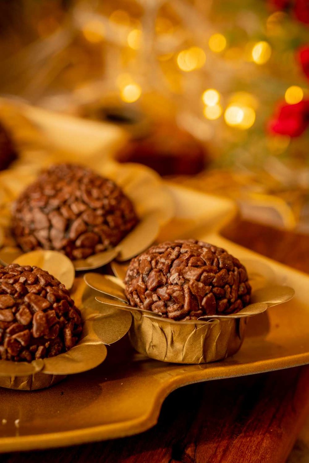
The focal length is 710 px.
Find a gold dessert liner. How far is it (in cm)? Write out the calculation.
Position in the image: (191, 332)
Endpoints: (102, 310), (293, 295)
Size in pixels = sqrt((293 - 102)**2 + (310 - 295)**2) = 192 px
Real size ~ 5.2 cm
Distance = focal length * real size / size in pixels = 710 * 5.2 / 192 = 19.2 cm
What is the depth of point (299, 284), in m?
0.227
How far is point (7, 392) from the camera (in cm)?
18.3
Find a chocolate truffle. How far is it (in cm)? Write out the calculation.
Position in the image: (187, 281)
Endpoints: (125, 277), (249, 284)
Size in pixels = sqrt((249 - 125)**2 + (284 - 277)**2) = 124 px
Real size ~ 3.4 cm
Distance = focal length * real size / size in pixels = 710 * 3.4 / 124 = 19.5 cm
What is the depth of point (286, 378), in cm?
20.7
